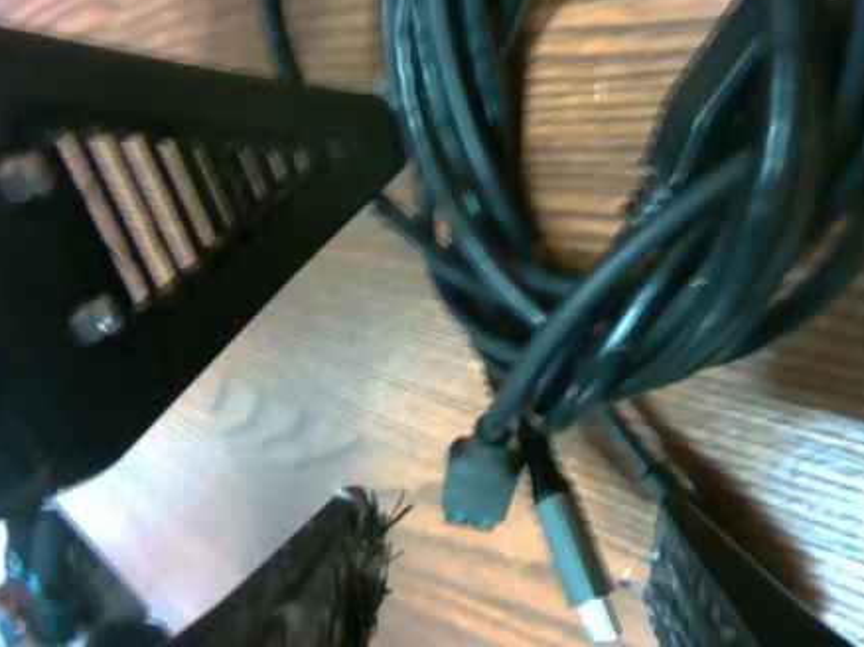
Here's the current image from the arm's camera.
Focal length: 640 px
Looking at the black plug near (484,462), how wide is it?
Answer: 0.014 m
